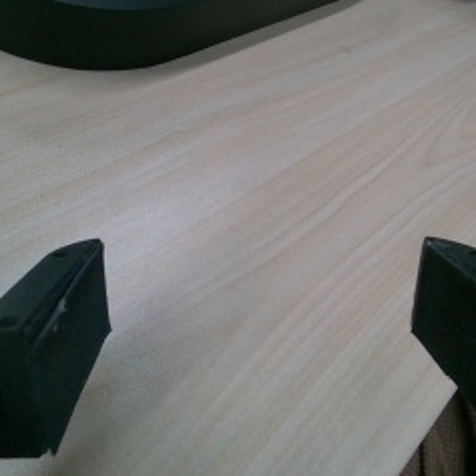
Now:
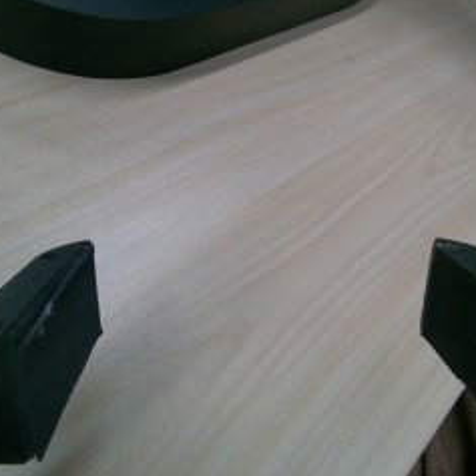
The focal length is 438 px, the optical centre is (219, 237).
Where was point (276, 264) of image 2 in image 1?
[268, 257]
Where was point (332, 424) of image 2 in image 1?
[324, 420]
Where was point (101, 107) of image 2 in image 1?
[90, 99]
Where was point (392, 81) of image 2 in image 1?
[389, 72]
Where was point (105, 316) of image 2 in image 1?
hidden
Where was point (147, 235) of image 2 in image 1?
[136, 229]
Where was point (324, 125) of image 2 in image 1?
[319, 116]
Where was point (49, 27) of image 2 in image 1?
[35, 17]
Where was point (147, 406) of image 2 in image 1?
[134, 402]
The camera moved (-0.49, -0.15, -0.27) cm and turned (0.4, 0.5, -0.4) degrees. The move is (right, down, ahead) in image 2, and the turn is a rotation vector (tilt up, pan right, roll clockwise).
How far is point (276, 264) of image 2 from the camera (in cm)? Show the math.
Match in image 1: (268, 257)
Lens distortion: small
Without the rotation = (268, 257) rotated by (-0.4, -0.5, 0.4) degrees = (264, 260)
Parallax in x = 264 - 276 = -12 px
Pixels from centre = 264 - 219 = 45 px
Depth = (focal length * move right - pixels from centre * move ahead) / parallax = (438 * (-0.49) - 45 * (-0.27)) / (-12) = (-214.62 - (-12.15)) / (-12) = -202.47 / (-12) = 16.9 cm
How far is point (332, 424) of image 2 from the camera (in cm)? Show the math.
Match in image 1: (324, 420)
Lens distortion: small
Without the rotation = (324, 420) rotated by (-0.4, -0.5, 0.4) degrees = (319, 424)
Parallax in x = 319 - 332 = -13 px
Pixels from centre = 319 - 219 = 100 px
Depth = (focal length * move right - pixels from centre * move ahead) / parallax = (438 * (-0.49) - 100 * (-0.27)) / (-13) = (-214.62 - (-27)) / (-13) = -187.62 / (-13) = 14.4 cm
